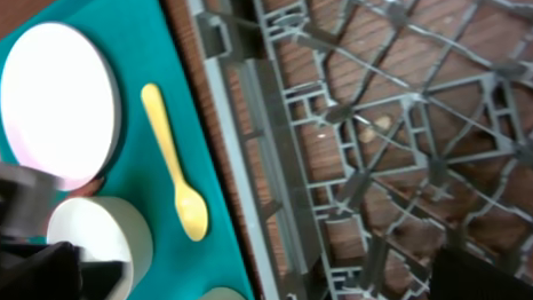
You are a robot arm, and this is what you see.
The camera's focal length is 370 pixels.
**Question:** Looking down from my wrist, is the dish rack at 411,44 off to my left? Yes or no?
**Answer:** no

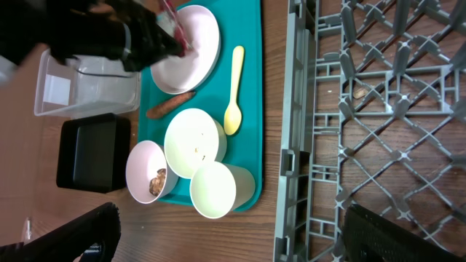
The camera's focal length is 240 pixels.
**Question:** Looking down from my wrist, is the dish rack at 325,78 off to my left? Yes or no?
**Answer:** no

